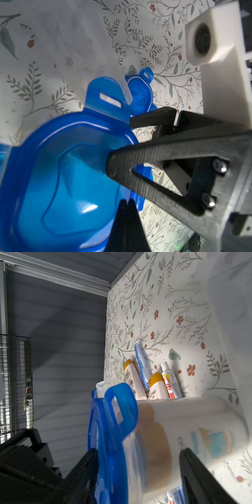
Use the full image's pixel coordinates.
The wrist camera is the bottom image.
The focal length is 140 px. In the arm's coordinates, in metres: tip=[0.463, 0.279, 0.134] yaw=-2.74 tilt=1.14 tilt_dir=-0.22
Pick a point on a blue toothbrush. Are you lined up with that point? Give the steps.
Blue toothbrush: pixel (142, 363)
Spot straight below the gripper: (141, 456)
Gap right in the picture ≈ -0.187 m
Gap up in the picture ≈ 0.096 m
Picture right, in the arm's axes = (cos(yaw), sin(yaw)) = (cos(-2.74), sin(-2.74)) = (-0.920, -0.391)
Picture up, in the arm's axes = (-sin(yaw), cos(yaw)) = (0.391, -0.920)
Move = gap right × picture right + gap up × picture up = -0.187 × (-0.920, -0.391) + 0.096 × (0.391, -0.920) = (0.210, -0.015) m
Goal = tip + move = (0.463, 0.279) + (0.210, -0.015) = (0.673, 0.264) m
Length of the move = √(0.210² + (-0.015)²) = 0.211 m
Lined up (within 0.02 m)? 0.211 ≥ 0.02, so no
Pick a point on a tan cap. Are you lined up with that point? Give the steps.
Tan cap: pixel (157, 379)
Spot straight below the gripper: (141, 456)
Gap right in the picture ≈ -0.122 m, after correcting for the viewing angle (in raw pixels, the point is right of the landing spot)
Gap up in the picture ≈ 0.059 m
Picture right, in the arm's axes = (cos(yaw), sin(yaw)) = (cos(-2.74), sin(-2.74)) = (-0.920, -0.391)
Picture up, in the arm's axes = (-sin(yaw), cos(yaw)) = (0.391, -0.920)
Move = gap right × picture right + gap up × picture up = -0.122 × (-0.920, -0.391) + 0.059 × (0.391, -0.920) = (0.135, -0.007) m
Goal = tip + move = (0.463, 0.279) + (0.135, -0.007) = (0.598, 0.272) m
Length of the move = √(0.135² + (-0.007)²) = 0.135 m
Lined up (within 0.02 m)? 0.135 ≥ 0.02, so no
